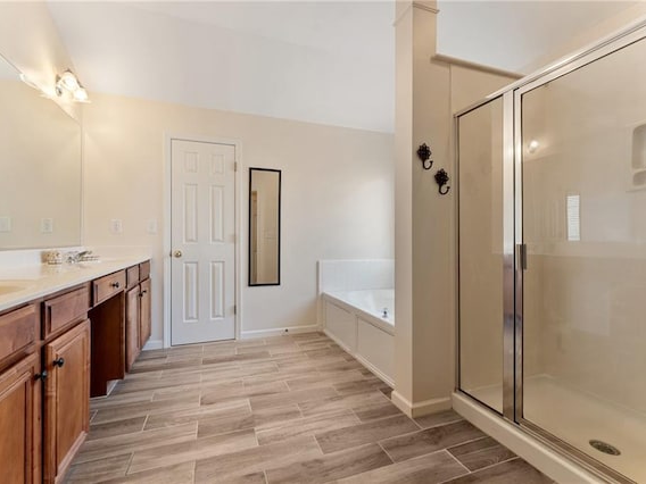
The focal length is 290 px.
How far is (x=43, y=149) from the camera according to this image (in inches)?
74.8

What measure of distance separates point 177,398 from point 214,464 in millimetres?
698

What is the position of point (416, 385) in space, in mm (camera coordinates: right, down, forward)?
(550, 856, 1733)

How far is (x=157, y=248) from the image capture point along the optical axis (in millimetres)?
2642

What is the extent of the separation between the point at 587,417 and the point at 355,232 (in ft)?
7.78

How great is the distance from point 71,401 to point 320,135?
302 centimetres

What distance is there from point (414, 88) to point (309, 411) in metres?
2.03

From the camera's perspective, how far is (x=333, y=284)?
3331mm

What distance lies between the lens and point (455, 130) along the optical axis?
182cm

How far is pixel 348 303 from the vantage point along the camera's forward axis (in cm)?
271

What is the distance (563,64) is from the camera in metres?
1.38

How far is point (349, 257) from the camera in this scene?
3456 millimetres

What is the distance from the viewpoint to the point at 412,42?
5.53 feet

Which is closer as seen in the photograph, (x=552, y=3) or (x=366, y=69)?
(x=552, y=3)

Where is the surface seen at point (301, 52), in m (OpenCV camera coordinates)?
(-0.20, -1.68, 2.52)

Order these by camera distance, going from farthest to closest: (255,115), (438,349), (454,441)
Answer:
(255,115) → (438,349) → (454,441)

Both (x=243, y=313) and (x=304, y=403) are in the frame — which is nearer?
(x=304, y=403)

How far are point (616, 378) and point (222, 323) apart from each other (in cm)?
297

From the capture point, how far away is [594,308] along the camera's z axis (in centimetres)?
192

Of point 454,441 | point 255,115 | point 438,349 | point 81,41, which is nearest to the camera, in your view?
point 454,441

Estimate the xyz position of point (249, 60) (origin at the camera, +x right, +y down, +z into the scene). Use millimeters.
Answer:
(-659, -1606, 2490)

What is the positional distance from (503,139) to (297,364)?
7.07 feet

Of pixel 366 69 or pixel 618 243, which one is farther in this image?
pixel 366 69
